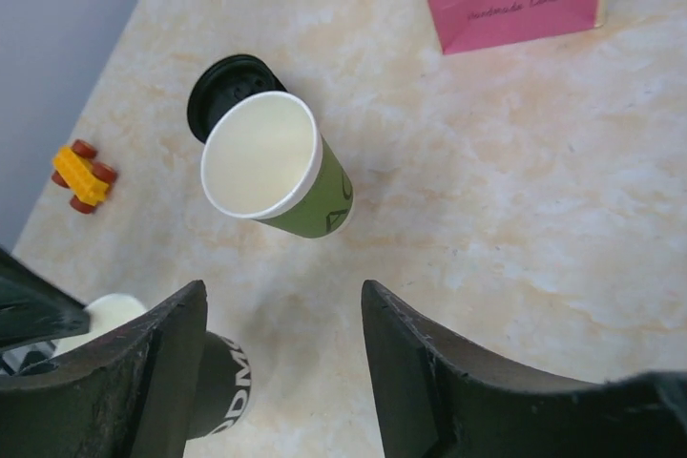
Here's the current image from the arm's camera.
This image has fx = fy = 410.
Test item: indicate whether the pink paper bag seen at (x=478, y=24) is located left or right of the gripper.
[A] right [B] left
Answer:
[A]
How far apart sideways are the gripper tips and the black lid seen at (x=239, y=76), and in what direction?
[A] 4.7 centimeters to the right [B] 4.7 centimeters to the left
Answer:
[B]
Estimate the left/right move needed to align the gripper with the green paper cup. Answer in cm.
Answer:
1.0 centimeters to the left
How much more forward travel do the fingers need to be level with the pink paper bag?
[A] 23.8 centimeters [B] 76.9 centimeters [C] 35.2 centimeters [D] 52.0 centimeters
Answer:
[A]
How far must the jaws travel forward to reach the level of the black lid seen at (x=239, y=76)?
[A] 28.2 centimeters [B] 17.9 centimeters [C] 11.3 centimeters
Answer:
[A]
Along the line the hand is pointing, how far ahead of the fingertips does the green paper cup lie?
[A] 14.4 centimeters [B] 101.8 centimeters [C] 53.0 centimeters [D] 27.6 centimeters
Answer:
[A]
